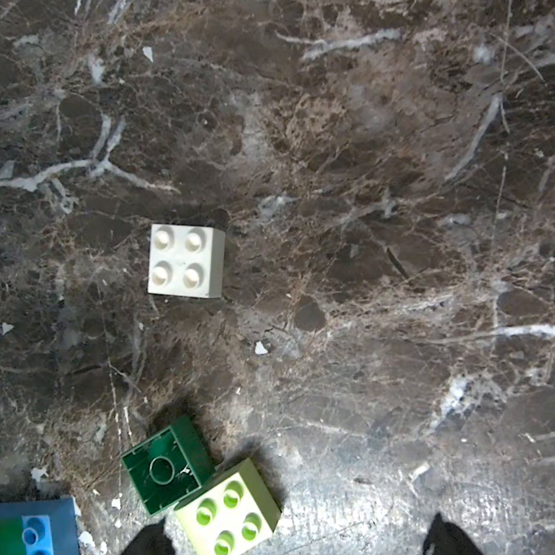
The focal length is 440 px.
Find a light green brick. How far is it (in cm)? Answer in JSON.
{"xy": [228, 517], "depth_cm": 21.2}
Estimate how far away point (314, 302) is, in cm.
22.4
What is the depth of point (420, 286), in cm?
21.4
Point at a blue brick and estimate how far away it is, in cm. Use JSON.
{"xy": [52, 544], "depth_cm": 23.1}
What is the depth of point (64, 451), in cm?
25.0
